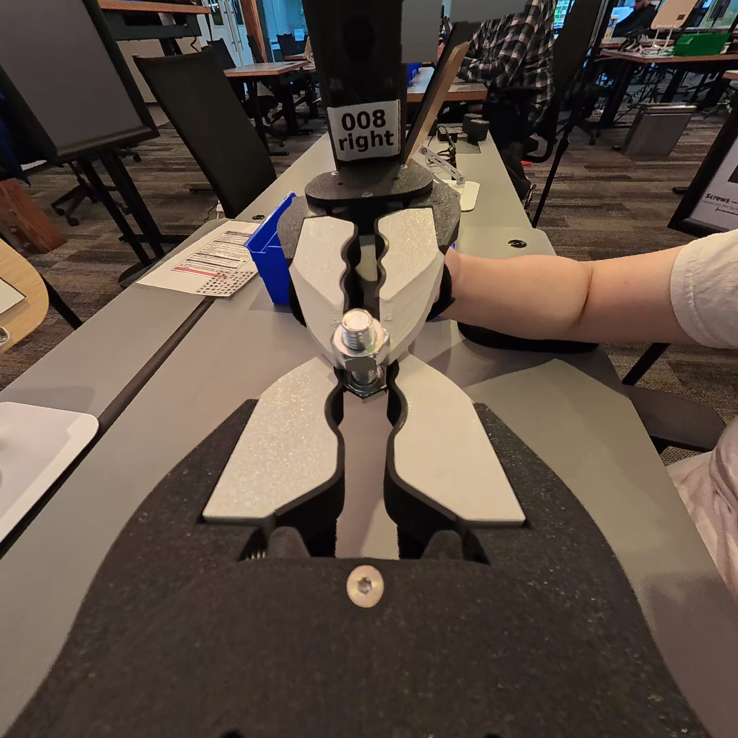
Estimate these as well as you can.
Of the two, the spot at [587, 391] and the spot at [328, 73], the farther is the spot at [587, 391].
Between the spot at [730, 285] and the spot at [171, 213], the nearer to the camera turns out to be the spot at [730, 285].
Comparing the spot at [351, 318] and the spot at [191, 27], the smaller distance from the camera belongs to the spot at [351, 318].
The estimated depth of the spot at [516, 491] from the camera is 0.069 m.
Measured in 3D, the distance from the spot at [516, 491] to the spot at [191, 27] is 3.271 m.
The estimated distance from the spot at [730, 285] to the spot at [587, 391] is 0.149 m.
